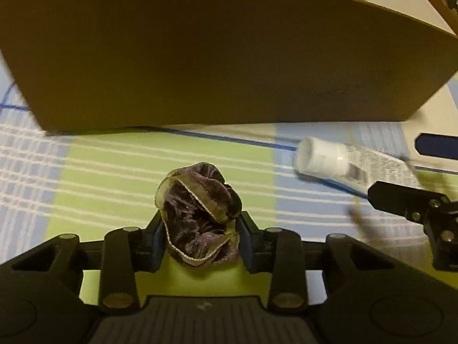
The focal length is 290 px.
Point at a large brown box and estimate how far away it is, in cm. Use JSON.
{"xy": [212, 55], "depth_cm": 14.4}
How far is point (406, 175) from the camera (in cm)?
21.5
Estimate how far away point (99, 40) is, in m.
0.123
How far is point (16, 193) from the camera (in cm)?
16.3
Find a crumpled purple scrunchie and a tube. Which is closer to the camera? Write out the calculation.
Crumpled purple scrunchie: at (199, 216), depth: about 13.4 cm
Tube: at (348, 164), depth: about 19.0 cm
Depths: 13.4 < 19.0
Answer: crumpled purple scrunchie
